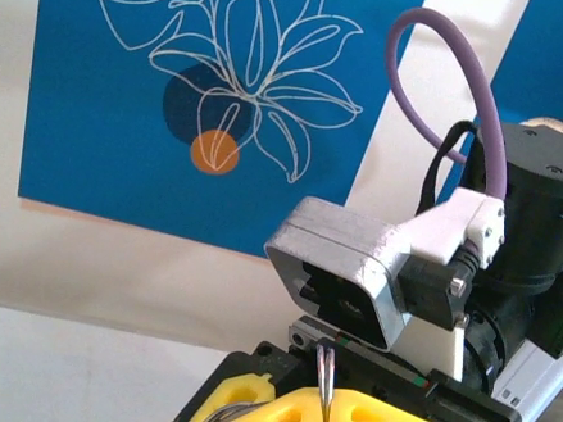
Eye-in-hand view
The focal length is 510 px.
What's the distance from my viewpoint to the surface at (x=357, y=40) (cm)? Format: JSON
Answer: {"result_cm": 61.4}
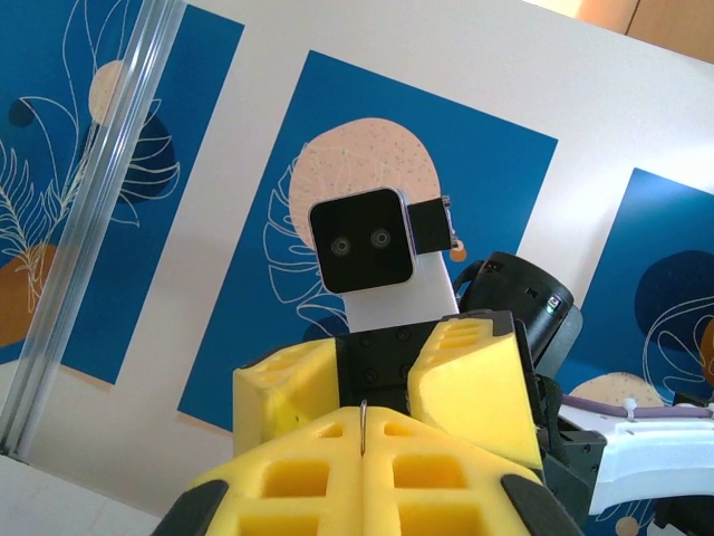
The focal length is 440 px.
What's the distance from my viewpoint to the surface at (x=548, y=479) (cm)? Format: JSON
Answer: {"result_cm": 23.5}
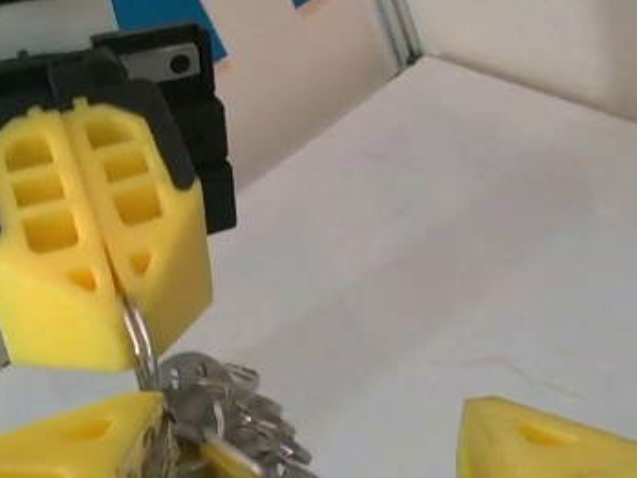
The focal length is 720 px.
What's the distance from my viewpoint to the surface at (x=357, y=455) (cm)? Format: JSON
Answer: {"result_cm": 57.0}
